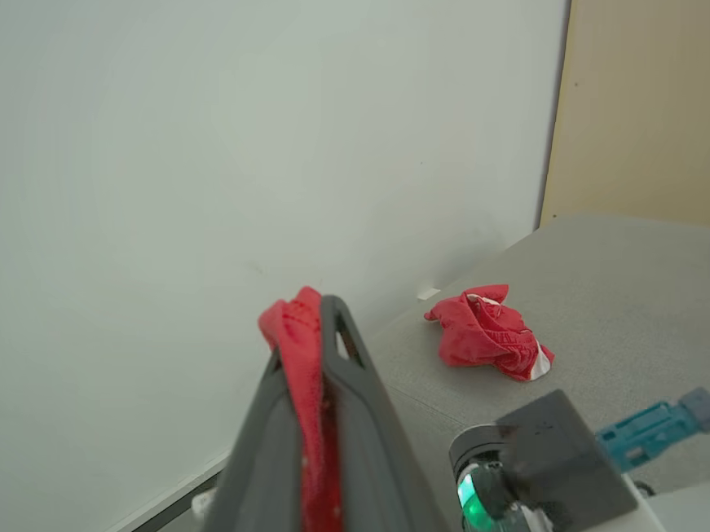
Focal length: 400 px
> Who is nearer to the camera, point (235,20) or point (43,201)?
point (43,201)
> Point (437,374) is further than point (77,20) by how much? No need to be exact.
170 mm
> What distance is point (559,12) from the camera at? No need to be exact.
1289 mm
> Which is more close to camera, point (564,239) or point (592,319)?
point (592,319)
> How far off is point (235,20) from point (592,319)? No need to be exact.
717 mm
